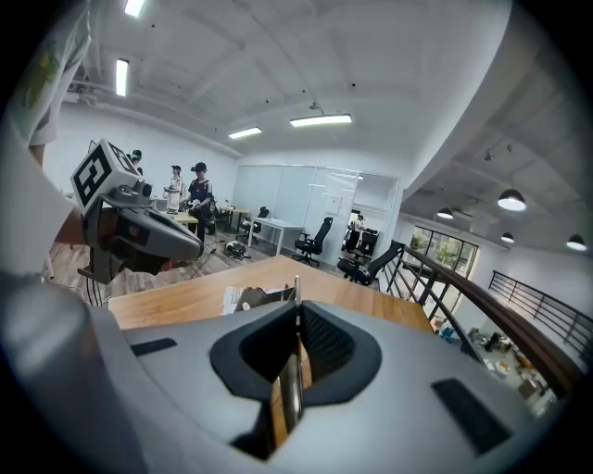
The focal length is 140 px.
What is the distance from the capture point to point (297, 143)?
3.592 meters

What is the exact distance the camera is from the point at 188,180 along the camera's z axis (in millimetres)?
3521

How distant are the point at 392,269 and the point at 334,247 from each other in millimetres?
1412

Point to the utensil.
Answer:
[290,386]

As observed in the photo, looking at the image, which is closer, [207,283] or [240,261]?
[207,283]

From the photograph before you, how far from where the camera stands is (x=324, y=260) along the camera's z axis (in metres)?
3.357

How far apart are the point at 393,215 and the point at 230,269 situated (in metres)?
3.119

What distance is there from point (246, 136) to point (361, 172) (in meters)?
4.004

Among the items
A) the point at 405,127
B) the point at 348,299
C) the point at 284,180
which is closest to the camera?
the point at 348,299

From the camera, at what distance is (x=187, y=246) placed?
0.130m

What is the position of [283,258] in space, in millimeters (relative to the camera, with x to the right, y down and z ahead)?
(-130, 181, 988)

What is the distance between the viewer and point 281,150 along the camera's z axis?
12.576 feet

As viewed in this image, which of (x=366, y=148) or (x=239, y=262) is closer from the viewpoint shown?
(x=239, y=262)

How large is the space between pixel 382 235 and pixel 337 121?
8.803 feet

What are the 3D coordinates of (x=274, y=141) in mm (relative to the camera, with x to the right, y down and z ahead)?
(-843, -2963, 3930)

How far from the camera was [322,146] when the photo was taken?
3.279m

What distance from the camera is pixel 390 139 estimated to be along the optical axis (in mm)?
2477

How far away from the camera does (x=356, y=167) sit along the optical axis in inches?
116.24
